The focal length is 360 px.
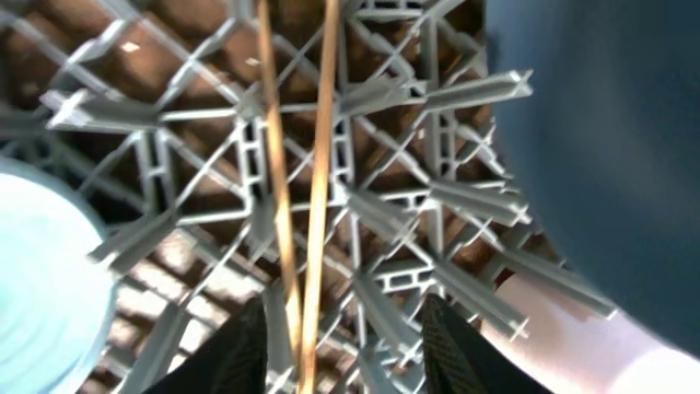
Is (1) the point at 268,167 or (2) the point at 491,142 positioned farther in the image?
(2) the point at 491,142

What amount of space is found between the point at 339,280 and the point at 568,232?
131 millimetres

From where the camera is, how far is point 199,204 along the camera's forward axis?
19.8cm

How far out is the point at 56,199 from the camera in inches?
5.16

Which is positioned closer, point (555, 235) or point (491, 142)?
point (555, 235)

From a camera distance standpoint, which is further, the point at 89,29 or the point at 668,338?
the point at 89,29

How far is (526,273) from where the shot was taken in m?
0.23

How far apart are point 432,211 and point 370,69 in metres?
0.10

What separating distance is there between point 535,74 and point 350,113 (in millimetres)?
88

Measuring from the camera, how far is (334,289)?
223 millimetres

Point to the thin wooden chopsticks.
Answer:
(318, 208)

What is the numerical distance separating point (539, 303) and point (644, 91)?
125 millimetres

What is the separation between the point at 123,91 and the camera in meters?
0.18

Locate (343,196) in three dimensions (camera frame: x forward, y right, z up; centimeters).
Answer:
(20.8, -0.2, -0.1)

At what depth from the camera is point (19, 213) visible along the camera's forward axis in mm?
120

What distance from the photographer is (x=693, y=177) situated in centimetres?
11.7

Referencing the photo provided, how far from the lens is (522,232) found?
244mm

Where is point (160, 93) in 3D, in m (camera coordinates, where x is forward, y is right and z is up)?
(0.186, -0.098, 0.054)
